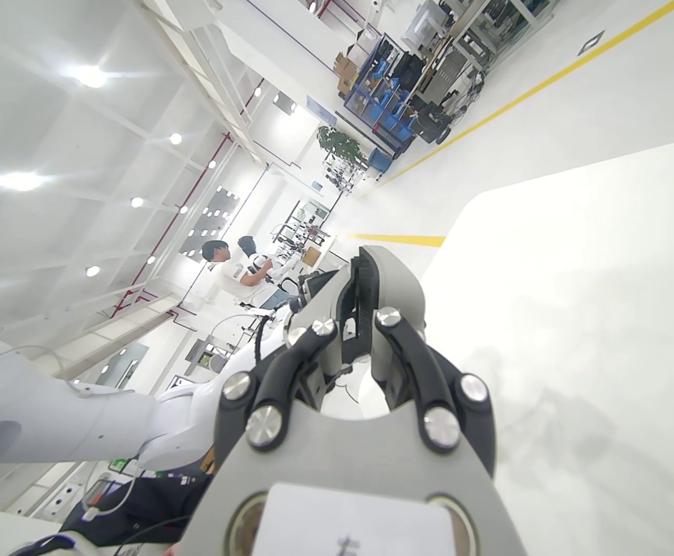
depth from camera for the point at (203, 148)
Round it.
Maybe 575 centimetres.
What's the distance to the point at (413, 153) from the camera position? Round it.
It's roughly 439 centimetres from the lens.
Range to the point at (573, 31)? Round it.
I'd say 196 centimetres.
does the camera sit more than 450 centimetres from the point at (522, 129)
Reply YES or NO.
NO
